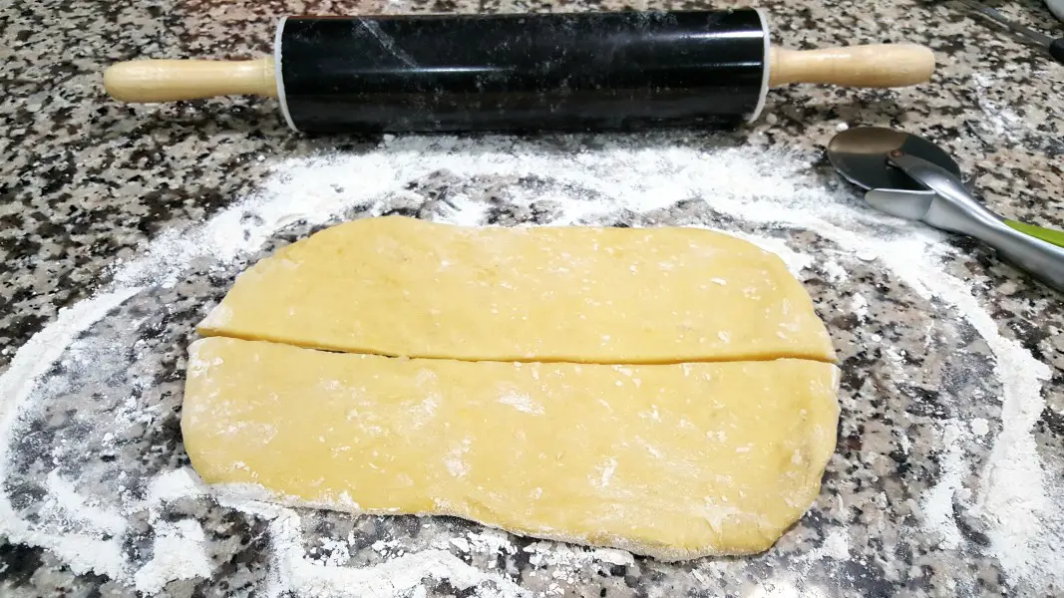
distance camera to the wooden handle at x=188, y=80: 0.455 m
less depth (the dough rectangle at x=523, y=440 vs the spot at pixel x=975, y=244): the dough rectangle at x=523, y=440
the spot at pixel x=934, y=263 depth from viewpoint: 0.431 m
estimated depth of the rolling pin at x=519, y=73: 0.449 m
